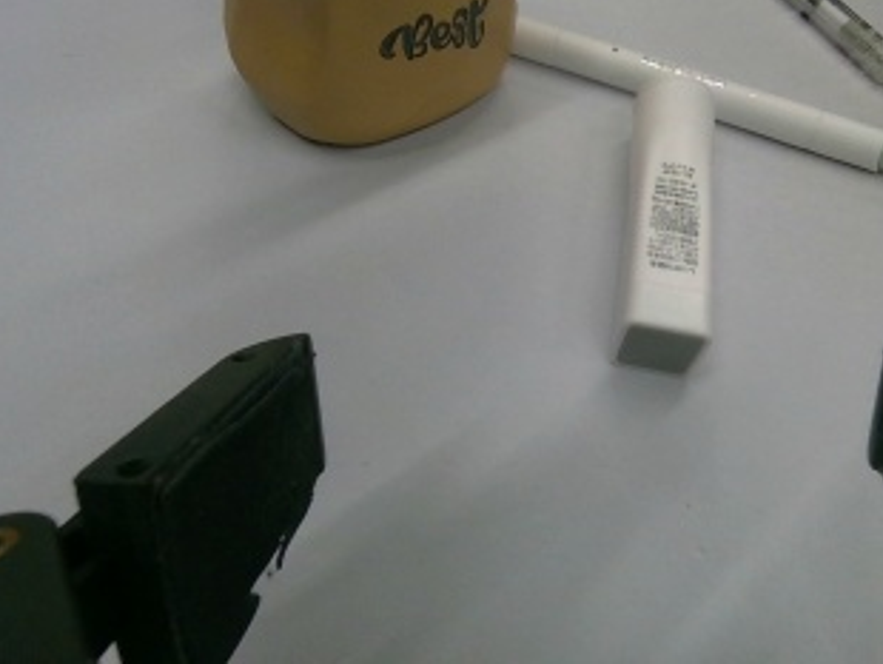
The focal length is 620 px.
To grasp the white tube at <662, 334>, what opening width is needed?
2.0 cm
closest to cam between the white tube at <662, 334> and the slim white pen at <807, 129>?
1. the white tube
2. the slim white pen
1.
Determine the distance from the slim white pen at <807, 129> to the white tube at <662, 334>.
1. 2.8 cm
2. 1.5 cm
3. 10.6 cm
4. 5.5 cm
3.
